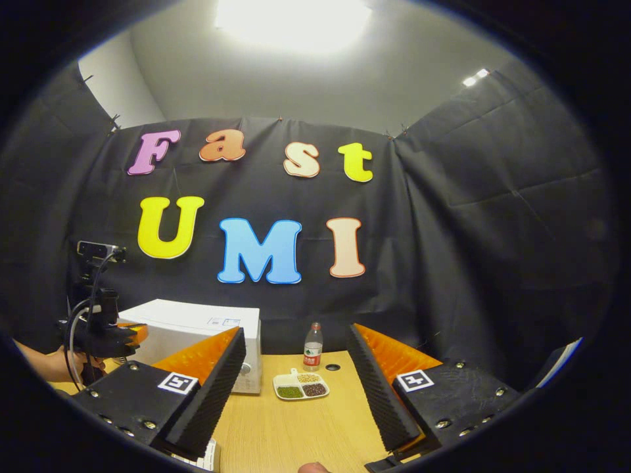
Comparing the divided food tray at <301, 385> with the point at <245, 211>, the object at greater depth is the point at <245, 211>.
Comparing the point at <428, 243> with the point at <403, 151>, the object at greater depth is the point at <403, 151>.
Comparing the point at <350, 169> with the point at <308, 112>, the object at greater depth is the point at <308, 112>.
